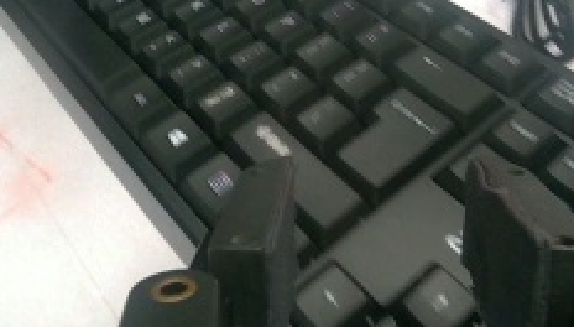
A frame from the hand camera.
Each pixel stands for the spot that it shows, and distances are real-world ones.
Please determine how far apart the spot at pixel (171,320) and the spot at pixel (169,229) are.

10.9 centimeters.

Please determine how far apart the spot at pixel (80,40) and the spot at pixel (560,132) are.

17.2 centimeters.

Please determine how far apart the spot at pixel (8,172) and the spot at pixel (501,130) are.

16.6 centimeters.

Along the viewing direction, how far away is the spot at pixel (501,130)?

15.4 centimeters.

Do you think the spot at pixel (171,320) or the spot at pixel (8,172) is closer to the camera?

The spot at pixel (171,320).

